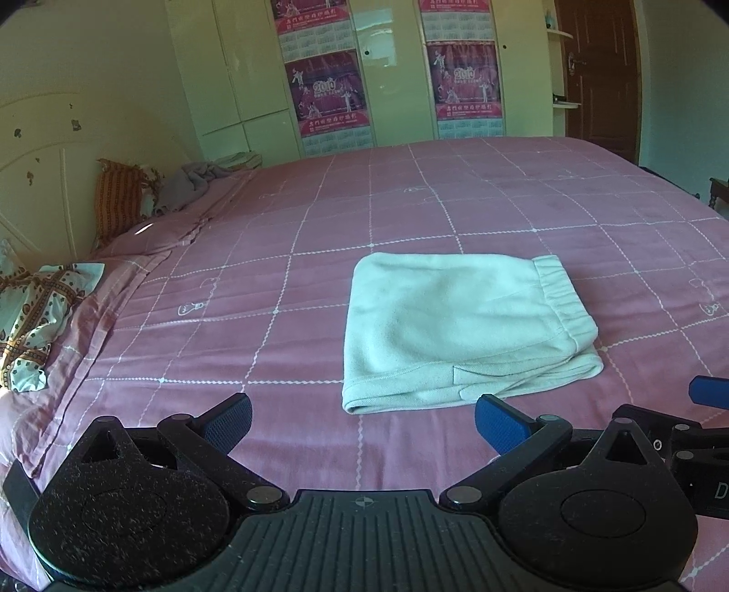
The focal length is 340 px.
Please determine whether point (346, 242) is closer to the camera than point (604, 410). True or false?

false

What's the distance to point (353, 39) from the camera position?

1.273 m

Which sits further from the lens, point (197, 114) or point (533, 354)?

point (197, 114)

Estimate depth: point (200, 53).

1.237 m

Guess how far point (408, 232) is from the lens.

0.602 m

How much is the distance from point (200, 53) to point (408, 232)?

1.674 m

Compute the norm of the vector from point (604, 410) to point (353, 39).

1.793 m

